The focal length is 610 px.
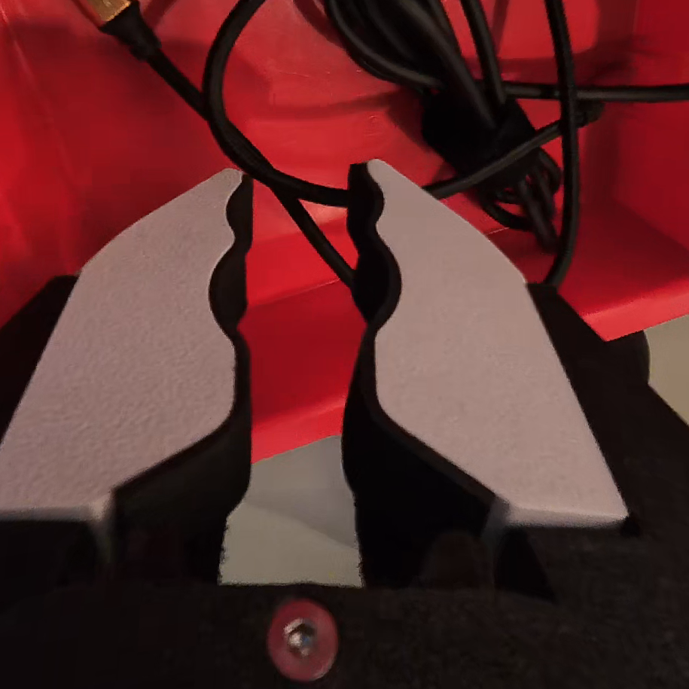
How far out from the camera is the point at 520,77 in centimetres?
18.5

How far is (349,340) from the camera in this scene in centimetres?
20.1

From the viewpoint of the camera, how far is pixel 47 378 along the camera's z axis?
0.253 feet

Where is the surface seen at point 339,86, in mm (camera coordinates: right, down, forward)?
(-2, -78, 169)

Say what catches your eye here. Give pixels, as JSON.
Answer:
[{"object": "black cable", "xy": [322, 242]}]

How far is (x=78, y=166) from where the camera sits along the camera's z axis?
16.0 cm

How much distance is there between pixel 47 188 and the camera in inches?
5.60

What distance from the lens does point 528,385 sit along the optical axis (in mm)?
81

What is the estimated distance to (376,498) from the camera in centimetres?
8.0

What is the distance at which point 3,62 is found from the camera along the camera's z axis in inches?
4.93
